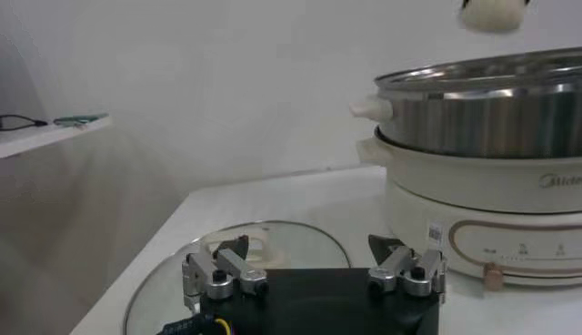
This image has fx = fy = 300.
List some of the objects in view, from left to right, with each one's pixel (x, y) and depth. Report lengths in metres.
- white shelf: [14, 143], 0.424 m
- black cable: [35, 123], 0.656 m
- white electric cooker: [482, 158], 0.272 m
- stainless steel steamer pot: [526, 106], 0.244 m

